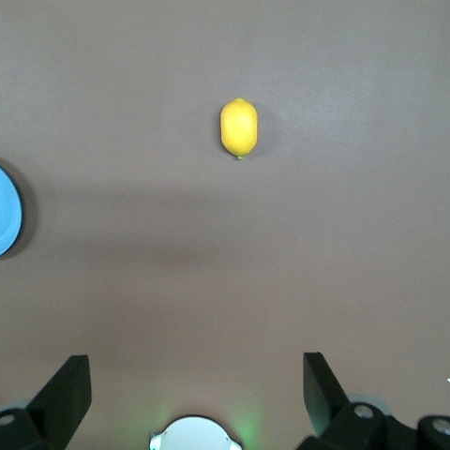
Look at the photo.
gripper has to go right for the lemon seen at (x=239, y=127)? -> yes
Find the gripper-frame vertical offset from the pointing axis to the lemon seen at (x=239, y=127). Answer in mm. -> Shift 164 mm up.
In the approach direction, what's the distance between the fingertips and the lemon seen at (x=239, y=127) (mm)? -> 406 mm along the approach axis.
